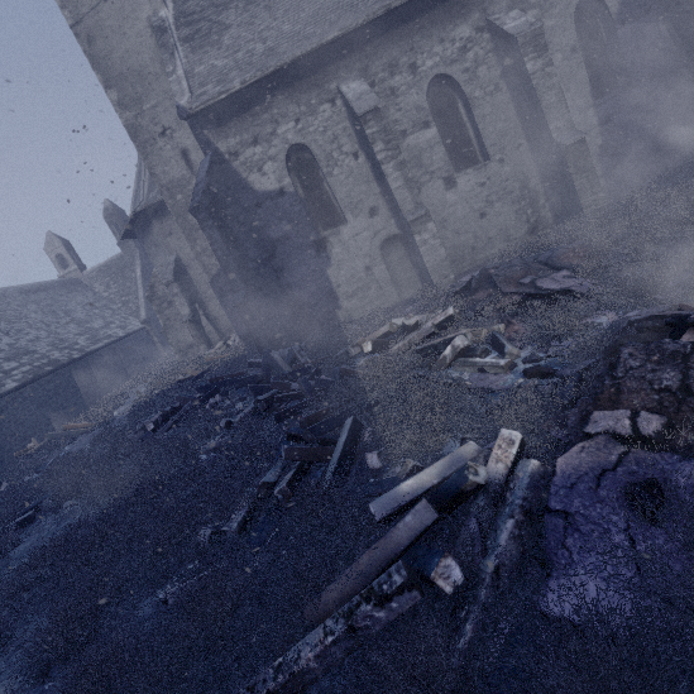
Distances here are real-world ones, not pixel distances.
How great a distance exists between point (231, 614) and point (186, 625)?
1.16 ft

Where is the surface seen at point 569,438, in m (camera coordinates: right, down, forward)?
(1.72, 0.70, 3.19)

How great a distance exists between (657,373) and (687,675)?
1942 mm

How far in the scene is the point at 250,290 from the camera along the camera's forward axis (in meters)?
11.2

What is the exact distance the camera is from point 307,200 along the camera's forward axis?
11.9 m

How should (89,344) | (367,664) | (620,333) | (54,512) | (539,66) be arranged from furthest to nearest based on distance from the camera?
(89,344) > (539,66) > (54,512) > (620,333) > (367,664)

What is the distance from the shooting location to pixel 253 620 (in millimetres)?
3225

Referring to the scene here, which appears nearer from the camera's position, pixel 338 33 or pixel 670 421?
pixel 670 421

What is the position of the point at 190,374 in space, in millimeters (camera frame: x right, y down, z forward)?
(-5893, 1021, 15120)

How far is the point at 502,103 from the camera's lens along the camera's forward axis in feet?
36.6

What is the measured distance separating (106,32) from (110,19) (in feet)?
1.28

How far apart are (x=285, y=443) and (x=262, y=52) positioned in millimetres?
10692

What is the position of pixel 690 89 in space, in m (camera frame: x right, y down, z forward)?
(9.36, -7.04, 11.00)

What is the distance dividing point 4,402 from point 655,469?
20.8 meters

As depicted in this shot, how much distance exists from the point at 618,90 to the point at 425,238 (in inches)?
288

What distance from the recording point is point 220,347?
1681cm

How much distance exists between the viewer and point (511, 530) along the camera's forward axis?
2.81m

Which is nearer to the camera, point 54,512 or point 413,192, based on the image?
point 54,512

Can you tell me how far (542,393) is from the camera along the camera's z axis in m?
4.24

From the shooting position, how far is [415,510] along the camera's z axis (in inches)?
121

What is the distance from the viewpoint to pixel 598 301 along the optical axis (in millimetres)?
5649

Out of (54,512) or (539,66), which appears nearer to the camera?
(54,512)

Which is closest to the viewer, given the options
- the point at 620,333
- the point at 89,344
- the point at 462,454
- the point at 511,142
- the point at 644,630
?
the point at 644,630
